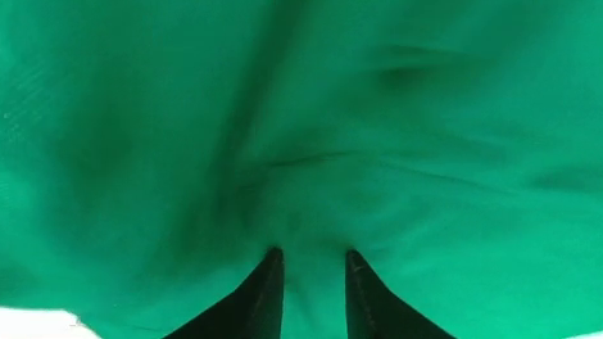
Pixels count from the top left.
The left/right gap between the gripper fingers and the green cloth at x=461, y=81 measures 3.4 centimeters right.
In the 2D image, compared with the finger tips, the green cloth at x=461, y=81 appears higher.
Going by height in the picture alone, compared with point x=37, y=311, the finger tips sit higher.
